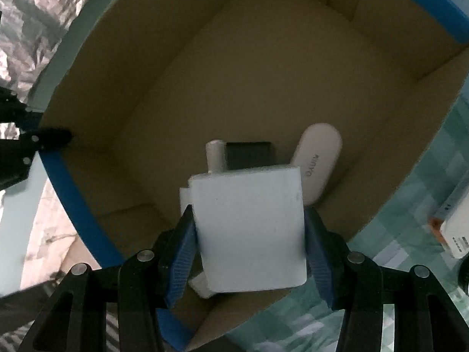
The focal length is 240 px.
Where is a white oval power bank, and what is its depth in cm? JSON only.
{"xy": [316, 154], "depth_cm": 20.3}
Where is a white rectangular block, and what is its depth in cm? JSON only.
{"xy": [248, 213], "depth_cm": 10.5}
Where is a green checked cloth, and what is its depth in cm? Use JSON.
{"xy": [295, 335], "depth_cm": 22.8}
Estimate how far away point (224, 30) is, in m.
0.247
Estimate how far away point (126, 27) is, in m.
0.172
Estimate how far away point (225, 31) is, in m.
0.247
